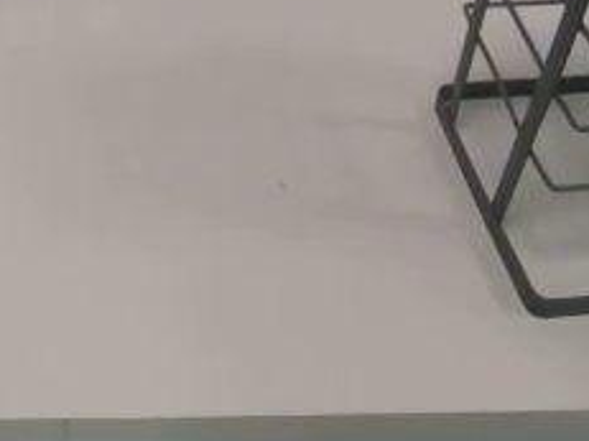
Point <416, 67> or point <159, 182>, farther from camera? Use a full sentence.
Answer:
As for point <416, 67> and point <159, 182>, the farther away is point <416, 67>.
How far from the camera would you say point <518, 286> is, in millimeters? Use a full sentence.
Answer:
Point <518, 286> sits 368 mm from the camera.
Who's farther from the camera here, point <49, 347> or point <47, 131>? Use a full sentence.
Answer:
For point <49, 347> versus point <47, 131>, the deeper object is point <47, 131>.
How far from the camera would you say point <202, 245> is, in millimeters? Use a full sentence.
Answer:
Judging by eye, point <202, 245> is 379 mm from the camera.
